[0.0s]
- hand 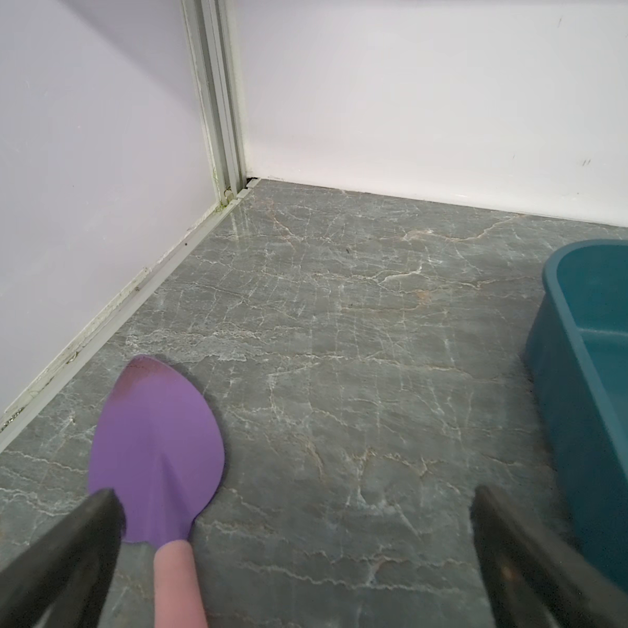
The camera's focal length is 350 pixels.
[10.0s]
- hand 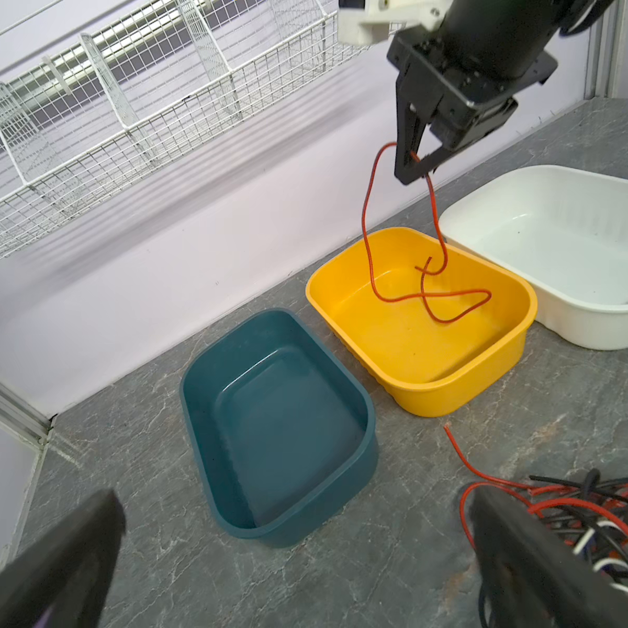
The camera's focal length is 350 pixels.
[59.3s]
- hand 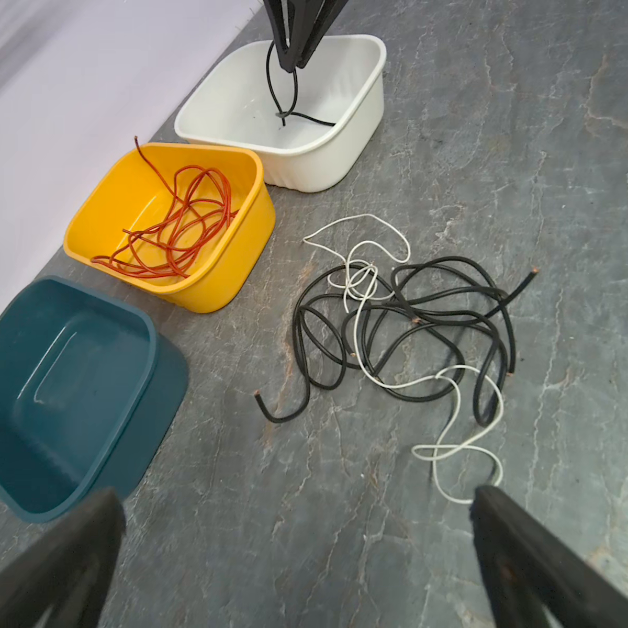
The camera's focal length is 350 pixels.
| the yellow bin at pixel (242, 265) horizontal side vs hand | Left |
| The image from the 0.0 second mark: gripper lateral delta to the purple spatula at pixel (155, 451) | 7.4 cm to the left |
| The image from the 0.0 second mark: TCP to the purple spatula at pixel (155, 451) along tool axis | 8.5 cm |
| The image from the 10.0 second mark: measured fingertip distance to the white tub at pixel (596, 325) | 33.6 cm |
